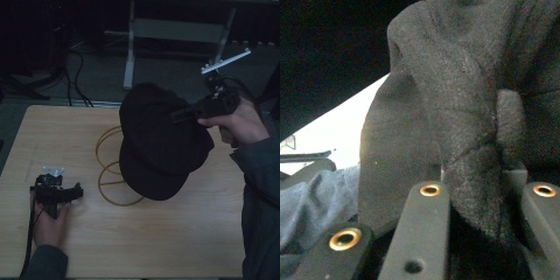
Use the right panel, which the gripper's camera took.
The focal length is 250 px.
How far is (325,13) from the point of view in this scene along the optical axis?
1.093 m

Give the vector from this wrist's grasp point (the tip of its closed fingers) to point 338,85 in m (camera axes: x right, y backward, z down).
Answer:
(-0.463, -1.347, -0.307)

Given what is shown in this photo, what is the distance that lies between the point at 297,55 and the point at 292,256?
975mm

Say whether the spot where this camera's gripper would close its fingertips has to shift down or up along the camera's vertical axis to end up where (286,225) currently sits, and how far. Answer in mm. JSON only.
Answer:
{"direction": "down", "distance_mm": 151}

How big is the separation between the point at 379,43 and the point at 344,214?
102.2 cm

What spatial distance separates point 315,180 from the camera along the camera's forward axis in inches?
20.07

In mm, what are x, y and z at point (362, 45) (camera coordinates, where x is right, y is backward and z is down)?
(-278, -1280, -467)

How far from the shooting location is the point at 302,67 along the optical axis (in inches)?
49.97

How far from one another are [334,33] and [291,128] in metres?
0.690

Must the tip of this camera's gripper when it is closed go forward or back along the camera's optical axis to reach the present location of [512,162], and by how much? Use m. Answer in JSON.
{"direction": "back", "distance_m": 0.028}

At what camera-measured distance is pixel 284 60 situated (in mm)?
1208

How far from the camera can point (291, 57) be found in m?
1.208

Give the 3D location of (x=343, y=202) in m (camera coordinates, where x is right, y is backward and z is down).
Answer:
(-0.142, -0.497, 0.118)

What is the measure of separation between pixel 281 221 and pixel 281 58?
0.945m

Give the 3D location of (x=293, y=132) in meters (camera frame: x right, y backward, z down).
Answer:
(-0.756, -1.619, -0.046)

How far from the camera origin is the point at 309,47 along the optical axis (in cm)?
119.9

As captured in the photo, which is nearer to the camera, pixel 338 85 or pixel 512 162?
pixel 512 162

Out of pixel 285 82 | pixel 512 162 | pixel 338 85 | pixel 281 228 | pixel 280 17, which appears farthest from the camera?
pixel 338 85

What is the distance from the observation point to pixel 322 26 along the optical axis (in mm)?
1138

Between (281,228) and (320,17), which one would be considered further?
(320,17)

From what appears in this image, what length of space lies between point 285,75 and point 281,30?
0.233 m

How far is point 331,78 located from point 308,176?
3.040 ft

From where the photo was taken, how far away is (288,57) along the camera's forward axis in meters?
1.204

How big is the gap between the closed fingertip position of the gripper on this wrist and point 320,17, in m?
1.197

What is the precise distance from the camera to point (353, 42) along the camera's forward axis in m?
1.257

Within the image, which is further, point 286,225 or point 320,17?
point 320,17

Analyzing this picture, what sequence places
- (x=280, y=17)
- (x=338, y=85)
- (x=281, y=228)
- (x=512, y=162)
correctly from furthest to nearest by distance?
(x=338, y=85) → (x=280, y=17) → (x=281, y=228) → (x=512, y=162)
